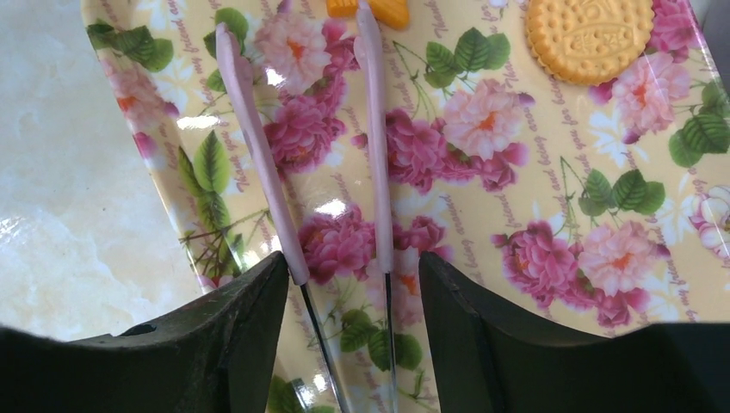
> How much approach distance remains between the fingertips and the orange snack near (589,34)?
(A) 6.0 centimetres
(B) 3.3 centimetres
(A)
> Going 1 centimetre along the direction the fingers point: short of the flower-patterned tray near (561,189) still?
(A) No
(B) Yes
(B)
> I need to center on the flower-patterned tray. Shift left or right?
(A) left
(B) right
(B)
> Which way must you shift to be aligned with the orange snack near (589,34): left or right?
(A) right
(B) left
(A)
